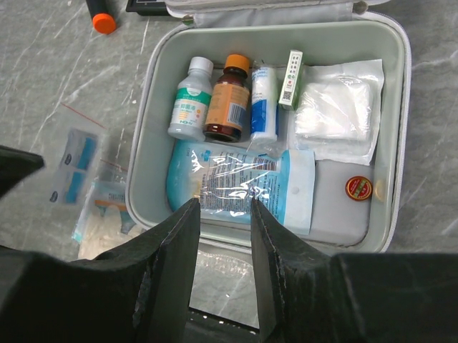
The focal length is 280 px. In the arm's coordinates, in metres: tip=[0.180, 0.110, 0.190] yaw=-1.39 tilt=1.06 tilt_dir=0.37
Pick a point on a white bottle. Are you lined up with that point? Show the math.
White bottle: pixel (191, 105)
Spot straight below the gripper: (283, 209)
Error right in the picture ≈ -0.095 m
Error up in the picture ≈ 0.120 m
Picture right, in the arm's axes = (cos(yaw), sin(yaw)) = (cos(-1.39), sin(-1.39)) = (0.180, -0.984)
Picture up, in the arm's axes = (-sin(yaw), cos(yaw)) = (0.984, 0.180)
Move = error right · picture right + error up · picture up = -0.095 · (0.180, -0.984) + 0.120 · (0.984, 0.180) = (0.101, 0.115) m
Target = tip + move = (0.180, 0.110) + (0.101, 0.115) = (0.281, 0.225) m
Length of the move = √(0.101² + 0.115²) = 0.153 m
Lined up (within 0.02 m)? 0.153 ≥ 0.02, so no
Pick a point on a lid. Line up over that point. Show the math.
Lid: pixel (202, 63)
Spot straight below the gripper: (283, 209)
Error right in the picture ≈ -0.086 m
Error up in the picture ≈ 0.175 m
Picture right, in the arm's axes = (cos(yaw), sin(yaw)) = (cos(-1.39), sin(-1.39)) = (0.180, -0.984)
Picture up, in the arm's axes = (-sin(yaw), cos(yaw)) = (0.984, 0.180)
Move = error right · picture right + error up · picture up = -0.086 · (0.180, -0.984) + 0.175 · (0.984, 0.180) = (0.157, 0.116) m
Target = tip + move = (0.180, 0.110) + (0.157, 0.116) = (0.337, 0.226) m
Length of the move = √(0.157² + 0.116²) = 0.195 m
Already lined up (within 0.02 m)? 0.195 ≥ 0.02, so no
